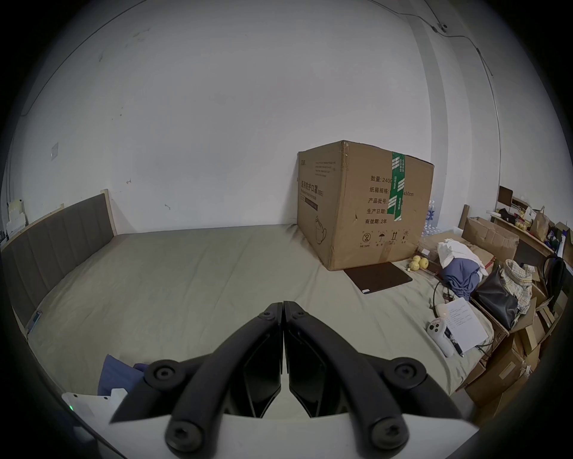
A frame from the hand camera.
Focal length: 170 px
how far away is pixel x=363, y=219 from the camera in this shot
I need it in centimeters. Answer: 60.5
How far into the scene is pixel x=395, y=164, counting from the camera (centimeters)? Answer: 54.5
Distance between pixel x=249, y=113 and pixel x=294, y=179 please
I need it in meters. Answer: 0.536
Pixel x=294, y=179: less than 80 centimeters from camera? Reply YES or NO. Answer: NO
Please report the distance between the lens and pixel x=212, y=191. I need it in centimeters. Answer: 103.5
